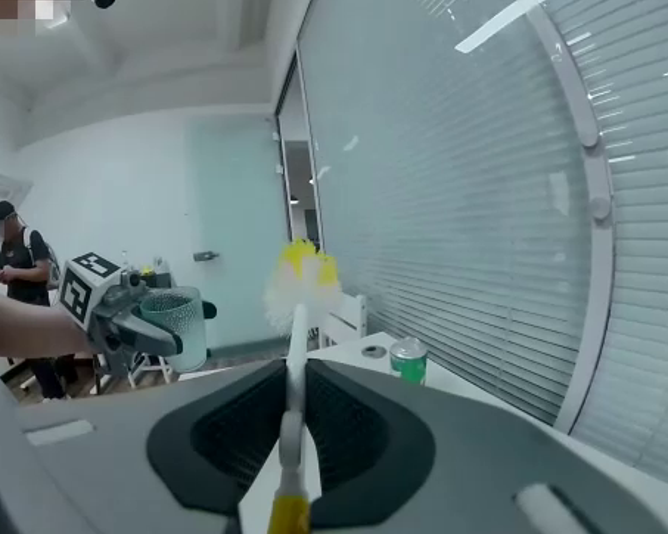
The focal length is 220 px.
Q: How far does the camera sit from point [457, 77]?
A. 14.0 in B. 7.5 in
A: A.
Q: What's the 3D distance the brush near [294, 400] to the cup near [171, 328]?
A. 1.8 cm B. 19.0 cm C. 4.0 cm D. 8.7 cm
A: B.
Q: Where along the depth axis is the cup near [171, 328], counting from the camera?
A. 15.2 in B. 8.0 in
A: B.
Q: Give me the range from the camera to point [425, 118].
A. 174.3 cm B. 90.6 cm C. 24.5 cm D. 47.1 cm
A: D.
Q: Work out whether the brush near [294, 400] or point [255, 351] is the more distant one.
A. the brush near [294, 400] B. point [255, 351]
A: B.
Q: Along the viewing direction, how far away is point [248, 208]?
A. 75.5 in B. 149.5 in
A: A.
